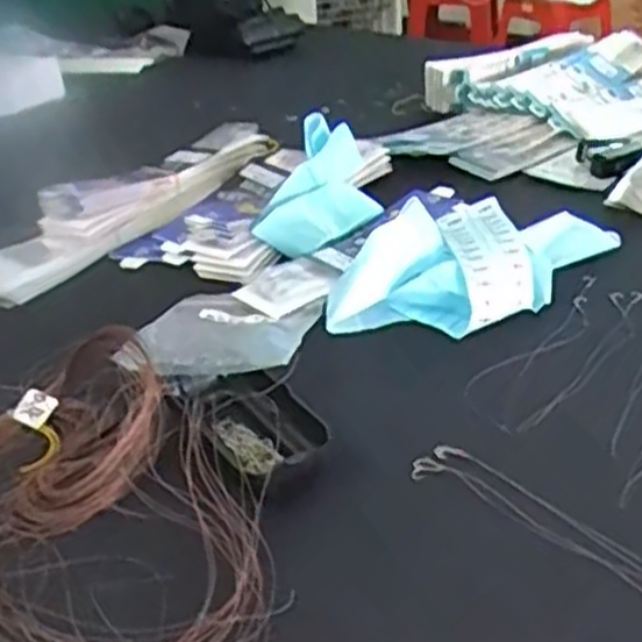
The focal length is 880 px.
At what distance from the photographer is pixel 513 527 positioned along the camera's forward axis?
40.0cm

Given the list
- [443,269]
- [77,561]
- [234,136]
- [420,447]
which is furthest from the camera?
[234,136]

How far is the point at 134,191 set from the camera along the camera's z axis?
0.64 m

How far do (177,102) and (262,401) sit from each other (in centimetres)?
76.7

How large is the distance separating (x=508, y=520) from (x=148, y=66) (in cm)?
81.1

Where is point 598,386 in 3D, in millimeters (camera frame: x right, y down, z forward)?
(155, 37, 485)

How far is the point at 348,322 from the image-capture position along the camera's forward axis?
548mm

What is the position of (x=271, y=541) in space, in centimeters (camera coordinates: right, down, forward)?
(-2.2, 9.9, 39.6)

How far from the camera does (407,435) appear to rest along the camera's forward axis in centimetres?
45.2

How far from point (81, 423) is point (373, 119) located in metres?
0.53

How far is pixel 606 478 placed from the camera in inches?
16.69

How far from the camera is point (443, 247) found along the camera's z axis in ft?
1.87

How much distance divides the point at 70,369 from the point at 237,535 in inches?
6.19

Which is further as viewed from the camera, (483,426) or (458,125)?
(458,125)

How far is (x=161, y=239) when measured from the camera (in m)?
0.63

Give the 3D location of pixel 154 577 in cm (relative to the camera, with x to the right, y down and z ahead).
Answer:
(-7.6, 11.8, 40.7)

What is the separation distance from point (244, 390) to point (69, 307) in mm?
227

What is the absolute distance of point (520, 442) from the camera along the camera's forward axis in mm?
456

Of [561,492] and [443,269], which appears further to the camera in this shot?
[443,269]

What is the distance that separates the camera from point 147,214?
654 millimetres

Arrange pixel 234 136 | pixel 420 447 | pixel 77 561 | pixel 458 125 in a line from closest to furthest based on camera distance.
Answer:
pixel 77 561, pixel 420 447, pixel 234 136, pixel 458 125

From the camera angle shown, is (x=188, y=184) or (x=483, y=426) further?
(x=188, y=184)

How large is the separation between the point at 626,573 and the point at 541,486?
6.5 cm
